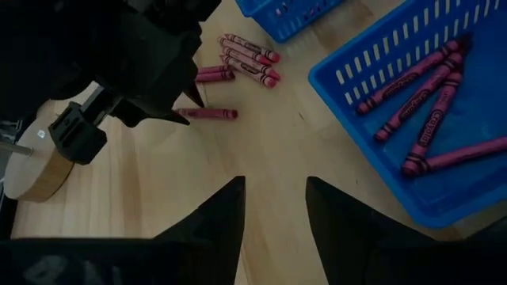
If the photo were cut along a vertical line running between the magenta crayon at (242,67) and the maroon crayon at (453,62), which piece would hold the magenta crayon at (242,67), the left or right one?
left
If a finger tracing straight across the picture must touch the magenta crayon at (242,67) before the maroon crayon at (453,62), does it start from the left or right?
left
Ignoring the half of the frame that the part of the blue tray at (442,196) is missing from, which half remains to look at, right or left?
right
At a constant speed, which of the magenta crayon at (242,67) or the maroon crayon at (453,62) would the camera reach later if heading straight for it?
the magenta crayon
